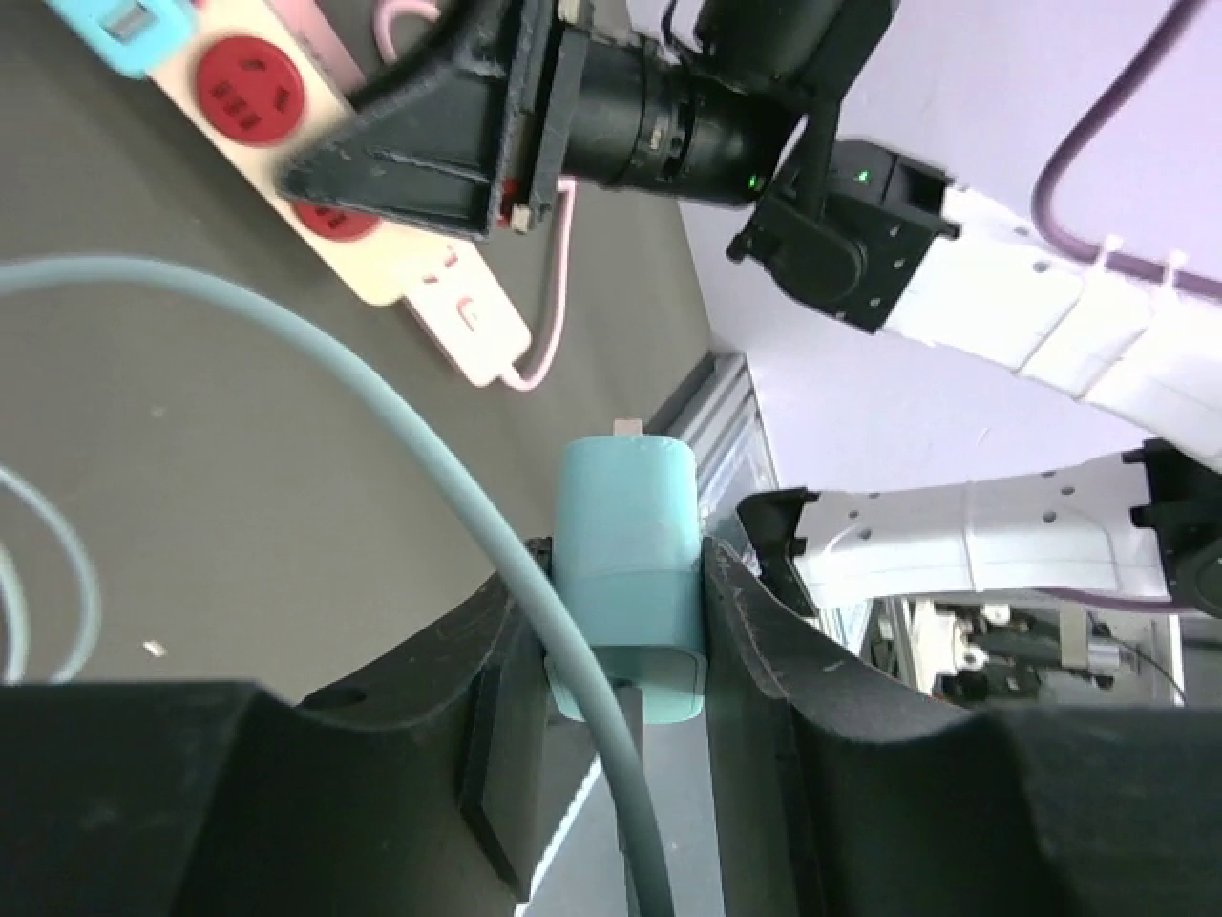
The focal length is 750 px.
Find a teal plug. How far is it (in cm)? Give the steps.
Pixel: (625, 545)
Edge pixels: (620, 436), (632, 683)
Apparent size = √((632 − 620)² + (683 − 436)²) = 247 px
Physical size ≈ 4.4 cm
Distance = focal length × physical size / apparent size = 750 × 4.4 / 247 = 13.4 cm
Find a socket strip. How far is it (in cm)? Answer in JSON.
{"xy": [243, 81], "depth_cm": 25.6}
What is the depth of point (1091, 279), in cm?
31.3
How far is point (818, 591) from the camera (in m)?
0.48
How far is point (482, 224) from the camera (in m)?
0.30
